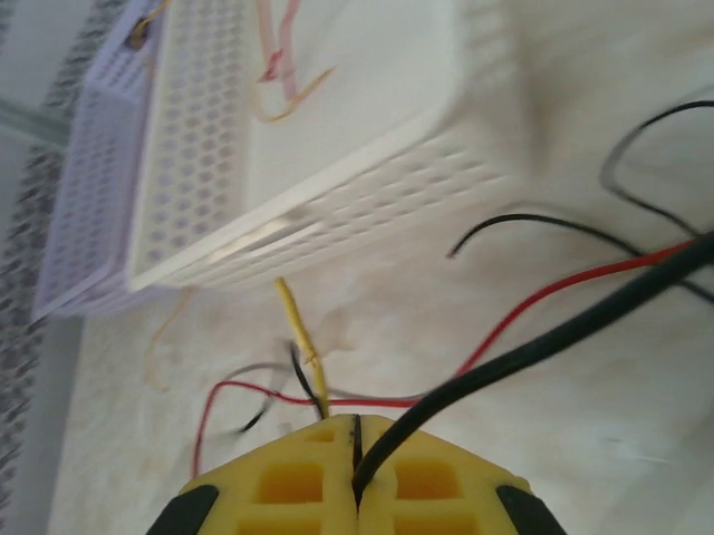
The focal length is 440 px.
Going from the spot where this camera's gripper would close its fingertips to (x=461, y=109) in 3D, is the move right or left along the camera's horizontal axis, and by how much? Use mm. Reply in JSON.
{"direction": "right", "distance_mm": 31}

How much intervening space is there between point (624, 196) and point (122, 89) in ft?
2.099

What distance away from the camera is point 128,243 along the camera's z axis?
0.331m

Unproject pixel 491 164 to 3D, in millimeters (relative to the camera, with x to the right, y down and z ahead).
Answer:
(52, -42, 170)

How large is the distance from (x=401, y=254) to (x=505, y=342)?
7.6 centimetres

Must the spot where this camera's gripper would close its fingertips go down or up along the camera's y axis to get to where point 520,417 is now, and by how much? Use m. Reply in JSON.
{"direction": "down", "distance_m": 0.023}

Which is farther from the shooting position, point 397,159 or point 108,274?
point 108,274

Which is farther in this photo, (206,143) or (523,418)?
(206,143)

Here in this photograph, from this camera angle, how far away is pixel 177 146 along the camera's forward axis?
33.5cm

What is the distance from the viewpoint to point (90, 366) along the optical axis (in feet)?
1.842

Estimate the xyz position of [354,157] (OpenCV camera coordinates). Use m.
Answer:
(-0.001, -0.040, 0.152)

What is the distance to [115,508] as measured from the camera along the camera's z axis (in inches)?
16.41

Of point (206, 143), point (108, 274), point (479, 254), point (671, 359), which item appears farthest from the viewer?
point (206, 143)

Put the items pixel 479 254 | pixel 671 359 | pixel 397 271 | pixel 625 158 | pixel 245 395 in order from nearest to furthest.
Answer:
pixel 671 359, pixel 625 158, pixel 479 254, pixel 397 271, pixel 245 395

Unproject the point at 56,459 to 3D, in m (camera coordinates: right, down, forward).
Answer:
(-0.427, 0.266, 0.616)

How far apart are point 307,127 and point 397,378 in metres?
0.198

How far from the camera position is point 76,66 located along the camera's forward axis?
1.978ft

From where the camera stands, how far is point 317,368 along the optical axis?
26.2cm

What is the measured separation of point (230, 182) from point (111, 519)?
0.346 m

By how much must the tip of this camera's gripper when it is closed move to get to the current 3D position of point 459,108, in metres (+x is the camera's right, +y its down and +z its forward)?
(0.030, -0.085, 0.038)

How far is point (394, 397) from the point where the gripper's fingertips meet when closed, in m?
0.131

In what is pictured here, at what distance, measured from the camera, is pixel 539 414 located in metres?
0.170

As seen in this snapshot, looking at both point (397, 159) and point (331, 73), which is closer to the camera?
point (397, 159)

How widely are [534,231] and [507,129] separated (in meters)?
0.046

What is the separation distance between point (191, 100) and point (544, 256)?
303mm

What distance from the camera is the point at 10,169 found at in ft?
2.162

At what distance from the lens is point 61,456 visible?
0.562m
